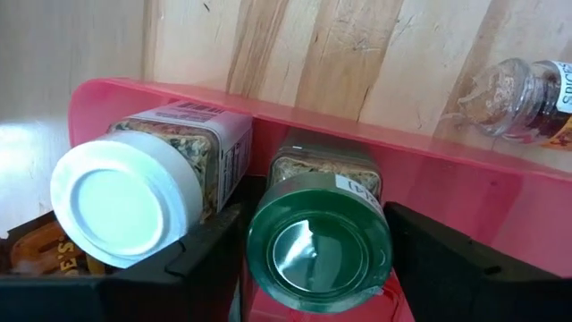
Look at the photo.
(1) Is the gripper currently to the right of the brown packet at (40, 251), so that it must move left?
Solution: Yep.
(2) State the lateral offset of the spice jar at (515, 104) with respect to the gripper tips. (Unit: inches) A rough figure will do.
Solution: 4 to the right
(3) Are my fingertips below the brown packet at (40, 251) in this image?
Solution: Nope.
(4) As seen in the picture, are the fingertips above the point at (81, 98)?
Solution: Nope.
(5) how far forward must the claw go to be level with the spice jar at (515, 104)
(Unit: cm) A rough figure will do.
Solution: 4
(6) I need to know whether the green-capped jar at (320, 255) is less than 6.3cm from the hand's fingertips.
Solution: Yep.
